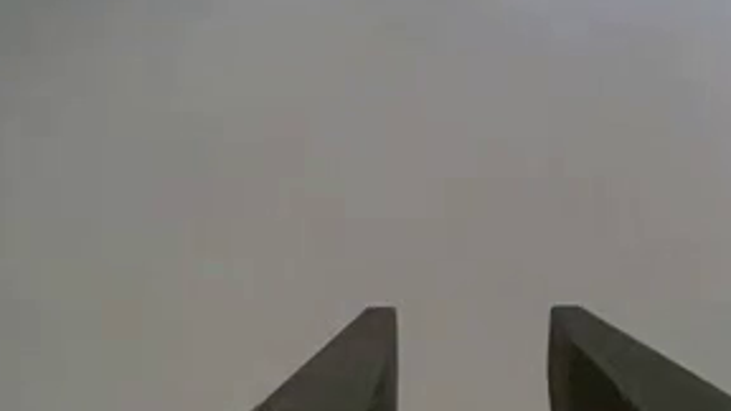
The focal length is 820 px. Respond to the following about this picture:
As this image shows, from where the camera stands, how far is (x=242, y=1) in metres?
0.336

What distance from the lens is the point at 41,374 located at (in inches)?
8.27

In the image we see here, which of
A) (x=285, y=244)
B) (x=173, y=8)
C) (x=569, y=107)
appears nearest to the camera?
(x=285, y=244)

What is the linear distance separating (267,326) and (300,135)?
0.262ft

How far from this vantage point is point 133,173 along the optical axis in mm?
262

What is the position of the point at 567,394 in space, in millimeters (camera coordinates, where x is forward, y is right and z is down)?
(94, 23, 22)

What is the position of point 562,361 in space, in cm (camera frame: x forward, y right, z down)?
(9.6, 2.3, 1.8)

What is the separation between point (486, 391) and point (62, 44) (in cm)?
20.2

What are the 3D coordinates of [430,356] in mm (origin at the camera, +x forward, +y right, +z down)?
(222, 18, 41)

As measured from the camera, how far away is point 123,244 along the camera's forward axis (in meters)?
0.242

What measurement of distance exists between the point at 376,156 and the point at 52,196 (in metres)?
0.103

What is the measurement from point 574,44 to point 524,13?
2.7 centimetres

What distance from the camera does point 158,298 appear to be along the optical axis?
229 millimetres

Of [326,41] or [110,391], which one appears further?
[326,41]

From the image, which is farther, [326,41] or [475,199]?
[326,41]

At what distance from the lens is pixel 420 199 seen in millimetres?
264

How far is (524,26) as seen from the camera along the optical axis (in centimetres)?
34.1

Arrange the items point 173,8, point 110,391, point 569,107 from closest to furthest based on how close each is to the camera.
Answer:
point 110,391
point 569,107
point 173,8

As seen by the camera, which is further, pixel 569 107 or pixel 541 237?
pixel 569 107

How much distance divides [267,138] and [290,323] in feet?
0.253

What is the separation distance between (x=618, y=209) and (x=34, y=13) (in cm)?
22.9

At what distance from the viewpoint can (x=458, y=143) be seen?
285 mm

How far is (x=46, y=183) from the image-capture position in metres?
0.257
